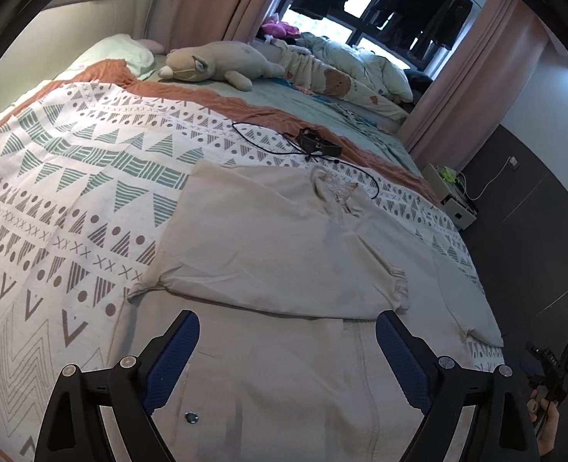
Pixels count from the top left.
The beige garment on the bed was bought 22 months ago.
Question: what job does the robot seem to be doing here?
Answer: Probably folding or arranging clothing

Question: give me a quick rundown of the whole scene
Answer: A beige garment is spread out on a bed with a patterned sheet, and dark gripper fingers reach in from the bottom of the view. A stuffed animal and more bedding are toward the back, near a window with clothes hanging in front of it. A black cable also lies across the bed behind the garment.

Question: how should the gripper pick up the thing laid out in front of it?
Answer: Pinch an edge gently, lift slowly

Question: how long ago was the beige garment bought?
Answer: 22 months ago

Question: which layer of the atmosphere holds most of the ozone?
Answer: The stratosphere

Question: Find the depth of the point at [136, 307]. I need it in cm. Digits only.
Answer: 24.1

